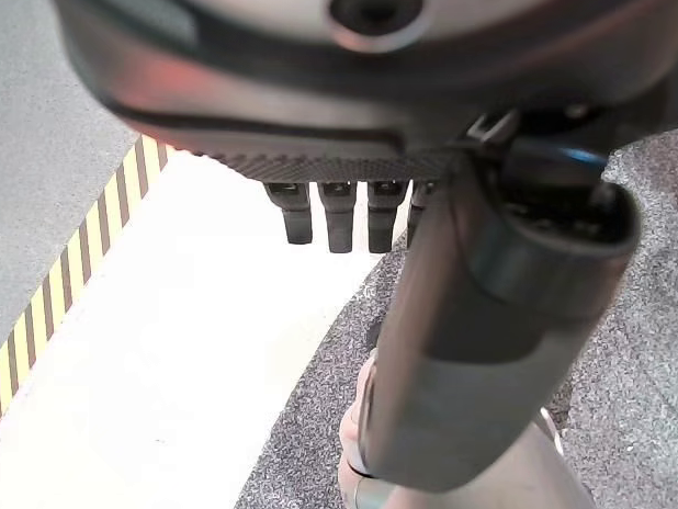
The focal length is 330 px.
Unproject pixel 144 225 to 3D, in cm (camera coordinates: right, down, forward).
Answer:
(-34.1, -5.0, 60.1)

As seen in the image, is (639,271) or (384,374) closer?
(384,374)

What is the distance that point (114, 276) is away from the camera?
1.959 feet

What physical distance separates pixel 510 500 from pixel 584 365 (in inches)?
17.52

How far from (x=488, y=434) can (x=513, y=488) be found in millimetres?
45

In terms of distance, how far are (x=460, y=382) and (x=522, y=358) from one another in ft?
0.048

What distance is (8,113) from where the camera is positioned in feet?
2.297

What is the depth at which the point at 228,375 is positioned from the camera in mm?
532

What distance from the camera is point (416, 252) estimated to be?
0.236 feet

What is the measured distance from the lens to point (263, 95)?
0.053 meters

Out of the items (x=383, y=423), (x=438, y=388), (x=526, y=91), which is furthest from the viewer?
(x=383, y=423)

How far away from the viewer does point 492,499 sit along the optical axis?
0.355 feet

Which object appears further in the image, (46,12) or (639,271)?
(46,12)

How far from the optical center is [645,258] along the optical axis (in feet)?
1.491

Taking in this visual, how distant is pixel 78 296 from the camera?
0.608 meters

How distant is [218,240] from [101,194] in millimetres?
259

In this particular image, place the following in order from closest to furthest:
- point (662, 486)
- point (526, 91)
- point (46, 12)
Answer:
point (526, 91), point (662, 486), point (46, 12)

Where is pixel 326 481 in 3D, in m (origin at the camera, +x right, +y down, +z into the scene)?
(-0.019, 0.333, 0.482)

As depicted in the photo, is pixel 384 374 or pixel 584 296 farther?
pixel 384 374

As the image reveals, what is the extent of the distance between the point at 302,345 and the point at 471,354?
1.565 feet

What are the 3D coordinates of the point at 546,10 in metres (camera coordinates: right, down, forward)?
(0.025, -0.029, 0.040)

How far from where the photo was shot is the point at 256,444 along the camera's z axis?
0.509m

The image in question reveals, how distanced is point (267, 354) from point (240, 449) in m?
0.147
